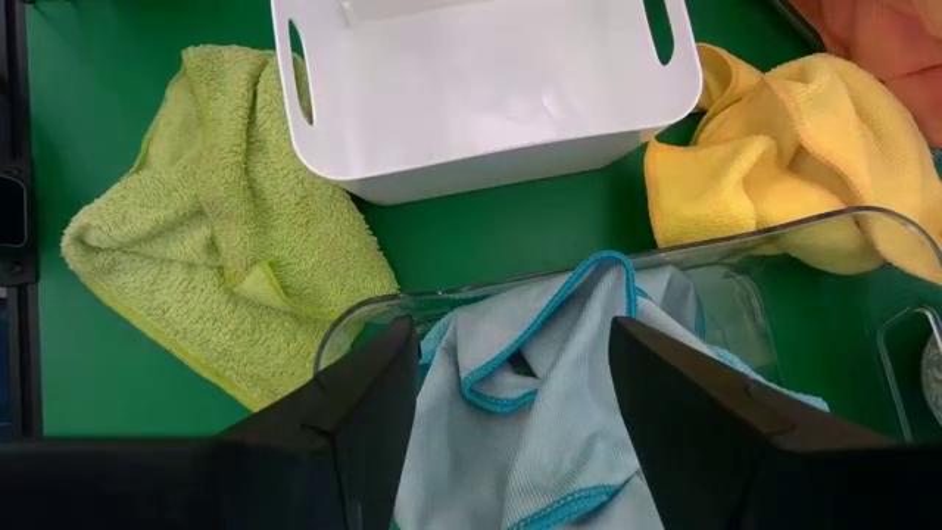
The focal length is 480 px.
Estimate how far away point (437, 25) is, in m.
0.308
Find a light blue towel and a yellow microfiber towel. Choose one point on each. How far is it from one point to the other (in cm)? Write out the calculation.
Light blue towel: pixel (521, 461), depth ≈ 16.6 cm
Yellow microfiber towel: pixel (224, 249), depth ≈ 27.5 cm
Gap in the image plane ≈ 17.8 cm
Depth gap = 27.5 - 16.6 = 10.9 cm
Total distance = sqrt(gap in the image plane^2 + depth gap^2) = sqrt(17.8^2 + 10.9^2) = 20.9 cm
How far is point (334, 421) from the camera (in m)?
0.063
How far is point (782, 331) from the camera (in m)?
0.296
